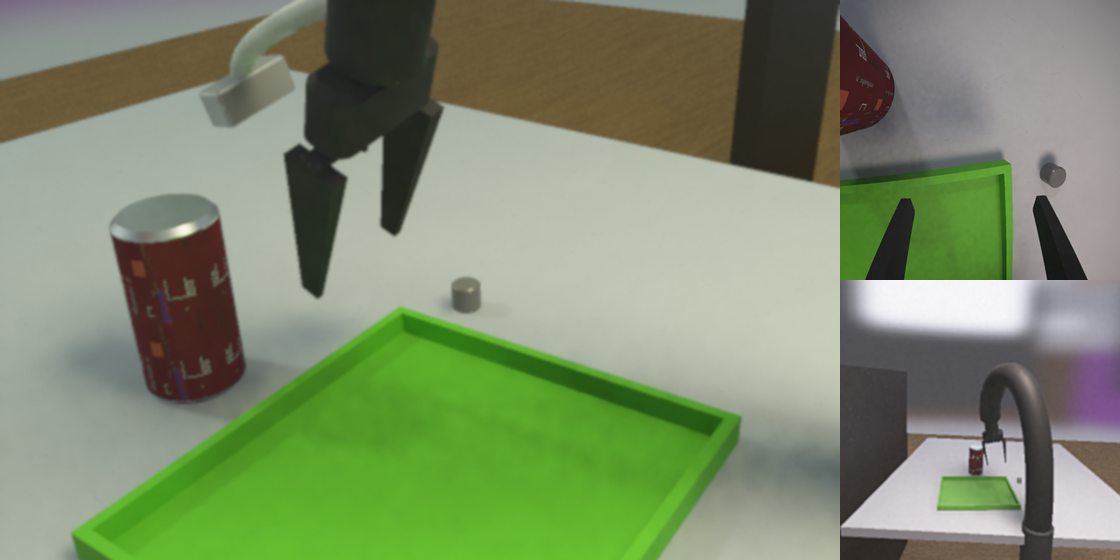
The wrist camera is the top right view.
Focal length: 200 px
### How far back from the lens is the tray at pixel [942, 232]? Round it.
7 in

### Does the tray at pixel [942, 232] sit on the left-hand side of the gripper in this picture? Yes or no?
yes

